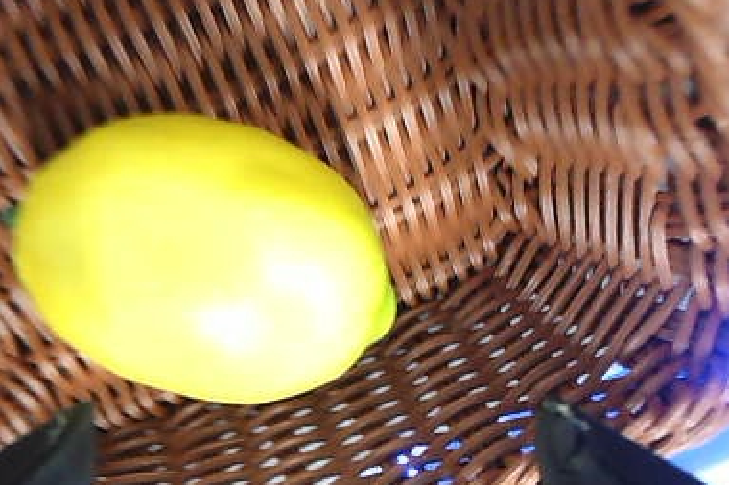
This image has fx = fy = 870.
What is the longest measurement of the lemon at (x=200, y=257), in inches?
3.2
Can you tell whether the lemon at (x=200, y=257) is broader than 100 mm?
no
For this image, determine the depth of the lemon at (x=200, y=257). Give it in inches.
6.5
